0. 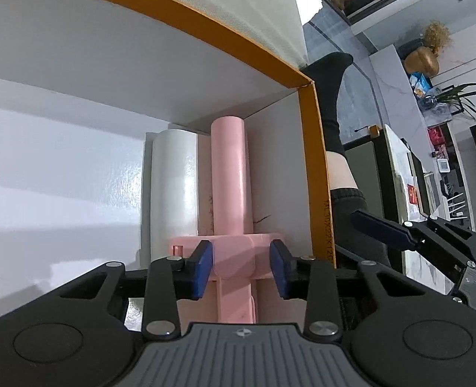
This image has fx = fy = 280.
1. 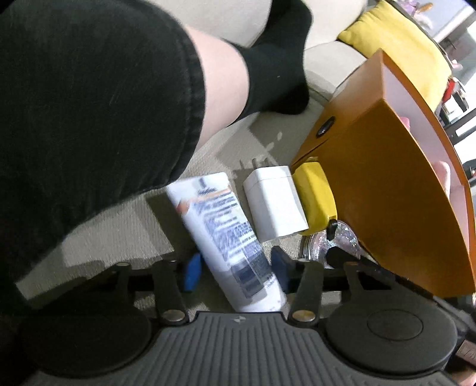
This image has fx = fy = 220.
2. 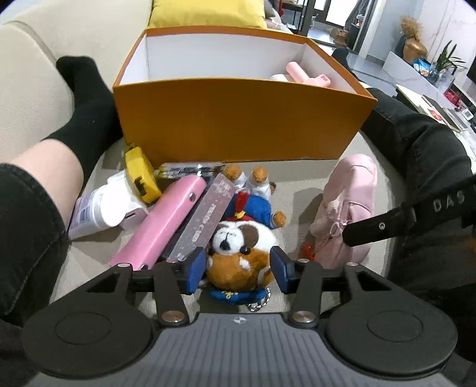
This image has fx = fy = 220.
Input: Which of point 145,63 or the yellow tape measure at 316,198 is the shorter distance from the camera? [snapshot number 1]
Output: Point 145,63.
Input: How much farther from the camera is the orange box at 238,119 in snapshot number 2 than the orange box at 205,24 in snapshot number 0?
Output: 8.7 cm.
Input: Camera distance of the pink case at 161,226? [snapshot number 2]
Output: 14.6 cm.
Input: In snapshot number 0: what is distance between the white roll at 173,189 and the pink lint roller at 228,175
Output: 3.9 cm.
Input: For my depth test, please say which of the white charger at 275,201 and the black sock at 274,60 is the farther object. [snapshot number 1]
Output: The black sock.
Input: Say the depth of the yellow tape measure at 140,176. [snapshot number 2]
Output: 18.7 cm.
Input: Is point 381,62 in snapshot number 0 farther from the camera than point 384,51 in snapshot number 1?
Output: Yes.
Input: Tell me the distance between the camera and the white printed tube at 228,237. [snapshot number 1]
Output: 13.7 cm.
